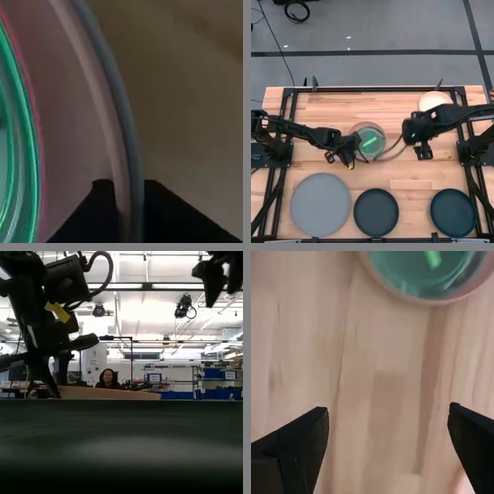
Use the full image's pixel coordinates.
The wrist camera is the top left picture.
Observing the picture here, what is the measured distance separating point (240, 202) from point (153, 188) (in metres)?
0.042

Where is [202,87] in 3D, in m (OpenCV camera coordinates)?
(0.025, -0.011, 0.121)

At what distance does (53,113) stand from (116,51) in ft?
0.101

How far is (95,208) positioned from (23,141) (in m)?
0.063

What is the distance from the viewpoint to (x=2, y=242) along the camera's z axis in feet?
0.483

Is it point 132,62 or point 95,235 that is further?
point 132,62

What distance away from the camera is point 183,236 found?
7.1 cm

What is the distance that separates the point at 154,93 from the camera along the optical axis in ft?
0.415

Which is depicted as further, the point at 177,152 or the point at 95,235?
the point at 177,152

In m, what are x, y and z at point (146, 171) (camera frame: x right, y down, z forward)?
(0.009, 0.018, 0.134)

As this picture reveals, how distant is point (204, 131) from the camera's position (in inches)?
4.89

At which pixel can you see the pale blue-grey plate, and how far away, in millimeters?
(123, 183), 99 millimeters

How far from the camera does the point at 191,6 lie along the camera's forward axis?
0.116m

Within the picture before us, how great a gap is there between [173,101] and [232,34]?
0.028m

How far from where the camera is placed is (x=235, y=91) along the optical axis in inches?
4.64

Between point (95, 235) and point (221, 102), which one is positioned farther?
point (221, 102)

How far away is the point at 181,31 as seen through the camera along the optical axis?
0.390 feet

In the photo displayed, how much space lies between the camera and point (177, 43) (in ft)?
0.393
